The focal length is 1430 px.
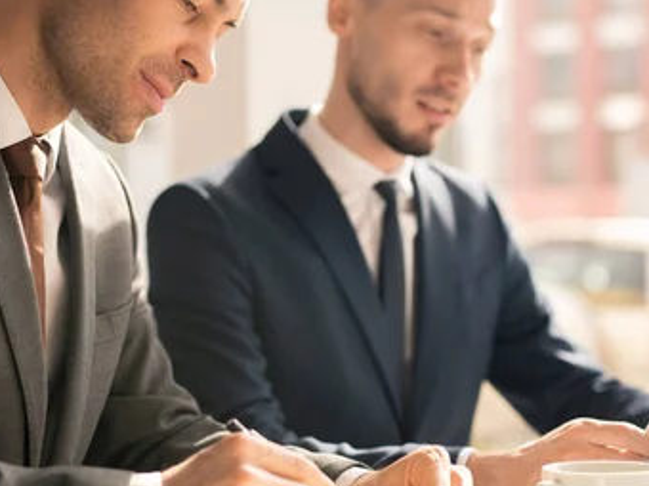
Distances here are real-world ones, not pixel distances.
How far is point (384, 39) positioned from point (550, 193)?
926 mm

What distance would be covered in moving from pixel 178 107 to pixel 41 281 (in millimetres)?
1984

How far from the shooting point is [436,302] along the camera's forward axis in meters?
2.56

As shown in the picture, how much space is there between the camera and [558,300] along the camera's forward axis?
3537mm

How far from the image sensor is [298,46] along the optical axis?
3.65m

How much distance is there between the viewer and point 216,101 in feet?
11.8

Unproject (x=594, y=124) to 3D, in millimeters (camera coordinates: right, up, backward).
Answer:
(645, 283, -3403)

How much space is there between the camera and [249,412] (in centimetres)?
224

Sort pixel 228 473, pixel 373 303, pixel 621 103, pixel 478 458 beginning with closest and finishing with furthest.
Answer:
pixel 228 473
pixel 478 458
pixel 373 303
pixel 621 103

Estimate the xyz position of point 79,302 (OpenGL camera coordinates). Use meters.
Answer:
(-0.29, -0.07, -1.71)

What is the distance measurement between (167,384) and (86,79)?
44cm

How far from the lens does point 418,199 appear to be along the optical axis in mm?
2659

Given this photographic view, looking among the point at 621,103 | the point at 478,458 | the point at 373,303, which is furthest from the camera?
the point at 621,103

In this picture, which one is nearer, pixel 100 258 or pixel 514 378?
pixel 100 258

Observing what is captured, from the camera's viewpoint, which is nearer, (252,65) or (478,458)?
(478,458)

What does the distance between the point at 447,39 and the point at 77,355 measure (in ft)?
4.06

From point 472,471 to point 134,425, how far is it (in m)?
0.44

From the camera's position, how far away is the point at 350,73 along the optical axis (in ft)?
8.95

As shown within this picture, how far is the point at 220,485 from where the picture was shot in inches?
51.1

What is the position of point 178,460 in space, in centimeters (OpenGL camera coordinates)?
(-18, -27, -178)

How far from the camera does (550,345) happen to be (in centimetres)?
266

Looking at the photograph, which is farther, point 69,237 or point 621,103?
point 621,103

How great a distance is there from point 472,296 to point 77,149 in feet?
3.23
